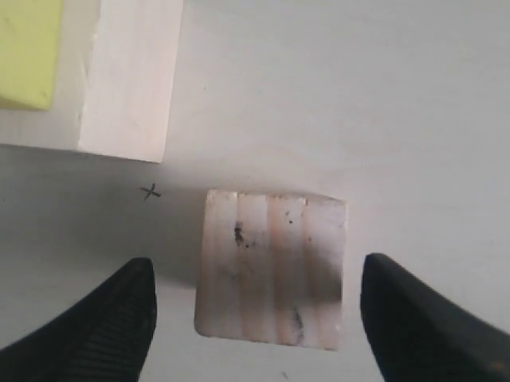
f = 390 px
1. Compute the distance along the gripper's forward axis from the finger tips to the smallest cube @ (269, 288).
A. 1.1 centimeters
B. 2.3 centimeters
A.
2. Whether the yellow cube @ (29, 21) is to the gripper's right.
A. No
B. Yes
A.
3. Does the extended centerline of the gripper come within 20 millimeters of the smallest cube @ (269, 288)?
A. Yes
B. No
A.
